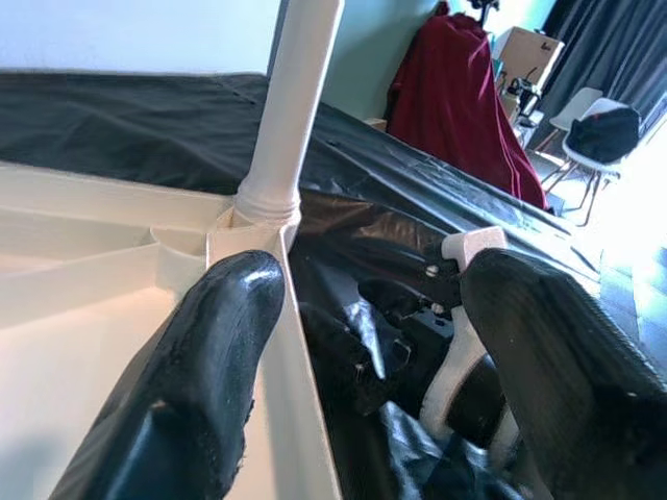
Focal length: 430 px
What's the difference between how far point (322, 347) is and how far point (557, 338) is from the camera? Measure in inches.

approximately 7.5 in

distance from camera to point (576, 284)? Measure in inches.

approximately 2.9 in

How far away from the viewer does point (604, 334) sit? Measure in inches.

approximately 2.5 in

